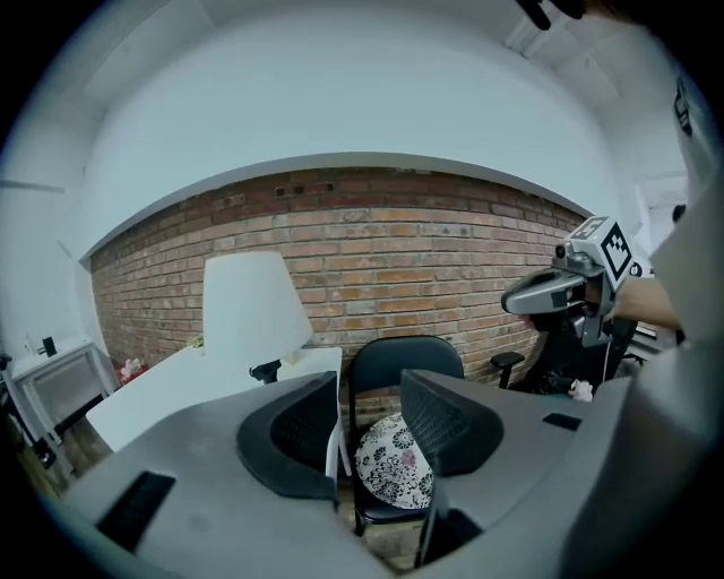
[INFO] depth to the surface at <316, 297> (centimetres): 63
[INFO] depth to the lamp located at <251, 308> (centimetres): 24
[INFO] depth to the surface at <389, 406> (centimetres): 73
